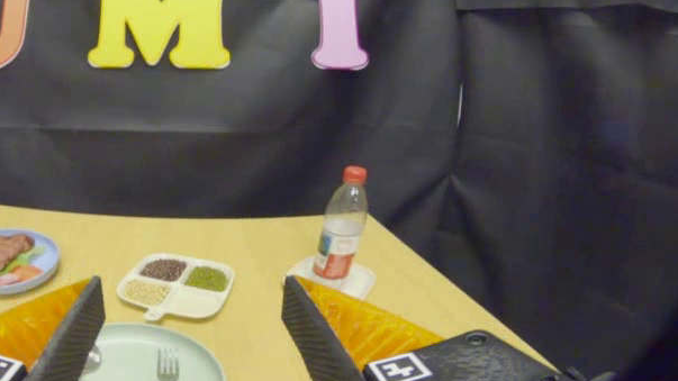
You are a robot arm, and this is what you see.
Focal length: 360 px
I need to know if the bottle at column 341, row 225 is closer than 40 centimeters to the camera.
no
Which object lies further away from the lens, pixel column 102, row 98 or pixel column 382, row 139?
pixel column 382, row 139
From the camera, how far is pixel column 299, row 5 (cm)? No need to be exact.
83 centimeters
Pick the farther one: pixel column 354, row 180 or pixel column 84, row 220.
pixel column 84, row 220
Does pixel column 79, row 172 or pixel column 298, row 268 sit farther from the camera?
pixel column 79, row 172
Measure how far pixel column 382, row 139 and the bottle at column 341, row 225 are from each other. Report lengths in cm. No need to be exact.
58 centimeters
